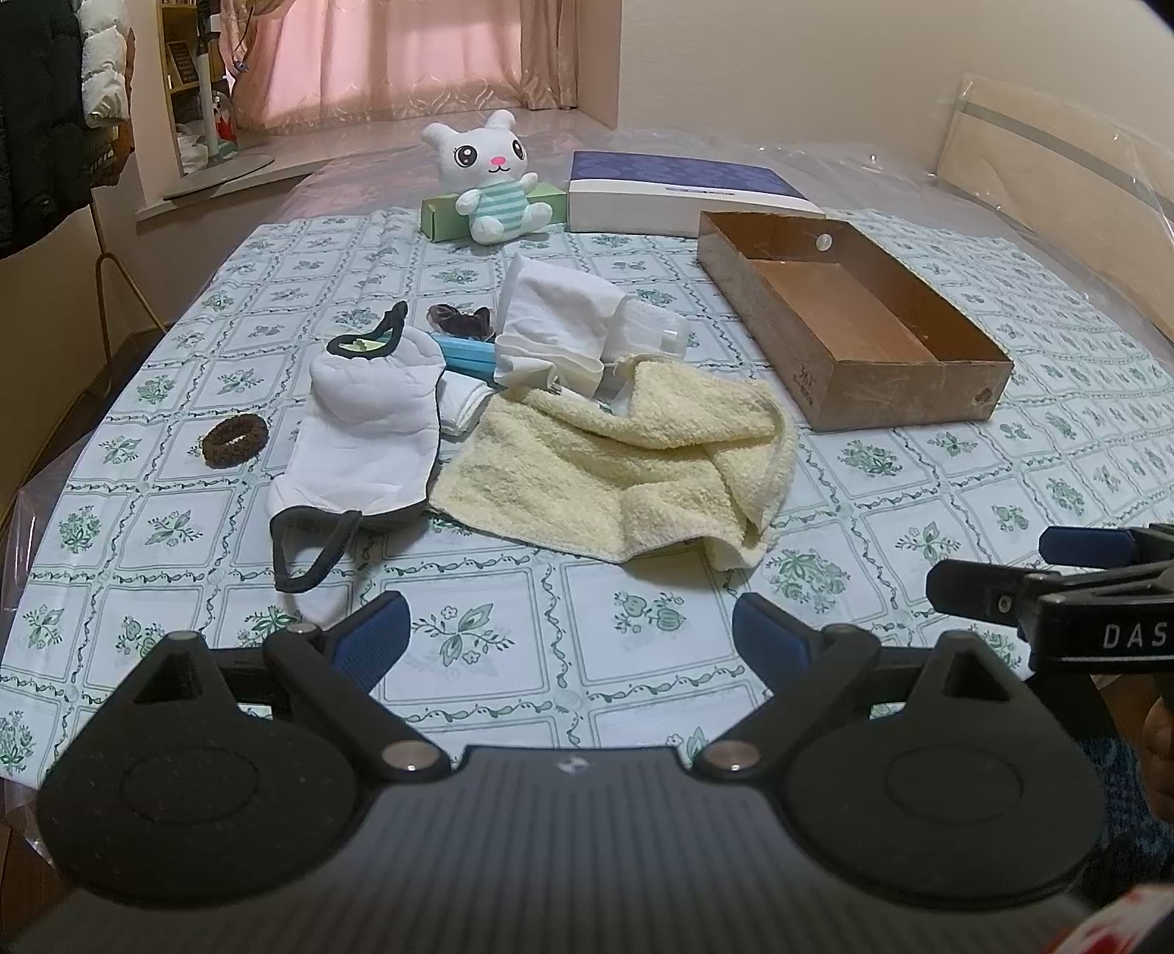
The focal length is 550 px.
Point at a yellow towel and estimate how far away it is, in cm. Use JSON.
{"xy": [698, 459], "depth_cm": 31.3}
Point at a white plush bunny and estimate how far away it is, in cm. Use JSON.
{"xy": [483, 164], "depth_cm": 58.0}
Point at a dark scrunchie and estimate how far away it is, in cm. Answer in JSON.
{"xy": [238, 439], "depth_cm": 35.5}
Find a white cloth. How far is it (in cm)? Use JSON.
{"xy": [368, 439], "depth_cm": 35.3}
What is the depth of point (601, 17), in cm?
123.7
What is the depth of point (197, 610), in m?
0.26
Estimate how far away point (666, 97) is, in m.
1.26
